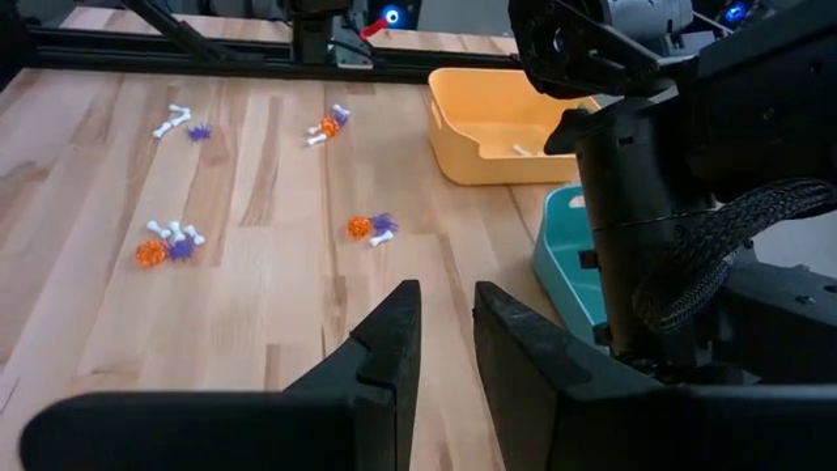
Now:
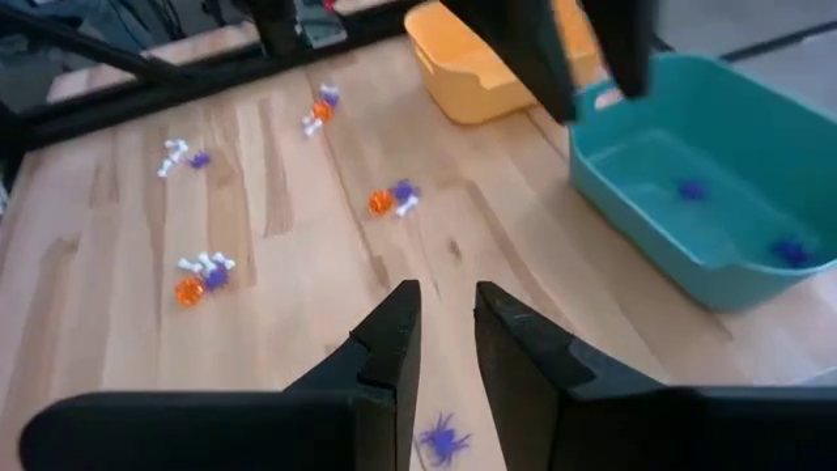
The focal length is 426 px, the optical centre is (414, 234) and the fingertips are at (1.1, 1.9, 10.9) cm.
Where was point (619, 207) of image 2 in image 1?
[565, 297]
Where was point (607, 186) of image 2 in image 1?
[560, 275]
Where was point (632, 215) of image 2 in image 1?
[574, 306]
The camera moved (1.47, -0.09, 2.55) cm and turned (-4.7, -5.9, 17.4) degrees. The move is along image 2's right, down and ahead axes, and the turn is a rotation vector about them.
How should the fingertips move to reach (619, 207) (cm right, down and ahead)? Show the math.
In image 1: (565, 297)
Lens distortion: small
Without the rotation = (565, 297) rotated by (4.7, 5.9, -17.4) degrees = (622, 208)
Shift in x = 622 - 619 = 3 px, too small to triangulate
Estimated depth ≈ 32.7 cm
Right of the camera ≈ 15.9 cm
Down from the camera ≈ -2.1 cm
Offset = (right, down, depth) - fingertips = (15.9, -2.1, 32.7) - (1.1, 1.9, 10.9) = (14.8, -4.0, 21.8) cm
Between the fingers? no
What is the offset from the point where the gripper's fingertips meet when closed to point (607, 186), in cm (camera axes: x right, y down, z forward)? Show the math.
In image 1: (560, 275)
Lens distortion: small
Without the rotation = (560, 275) rotated by (4.7, 5.9, -17.4) degrees = (611, 187)
Shift in x = 611 - 607 = 4 px, too small to triangulate
Estimated depth ≈ 32.5 cm
Right of the camera ≈ 14.9 cm
Down from the camera ≈ -3.7 cm
Offset = (right, down, depth) - fingertips = (14.9, -3.7, 32.5) - (1.1, 1.9, 10.9) = (13.8, -5.6, 21.6) cm
Between the fingers? no
